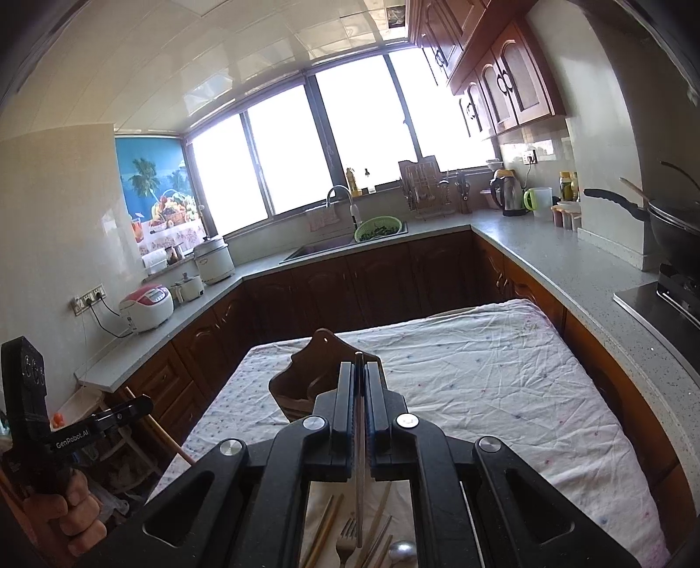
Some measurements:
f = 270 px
Of the two, the spot at pixel column 301, row 425 and the spot at pixel column 362, row 210, the one nearest the camera is the spot at pixel column 301, row 425.
Depth-wise, the spot at pixel column 393, row 320 exceeds the spot at pixel column 496, row 490 by 1.57 m.
The range from the camera to the spot at pixel column 235, row 199 is 2.21 m.
From where the picture was taken, the spot at pixel column 326, row 225 is about 1.98 m away.
In camera coordinates, the spot at pixel column 467, row 149 has a depth of 1.74 m.
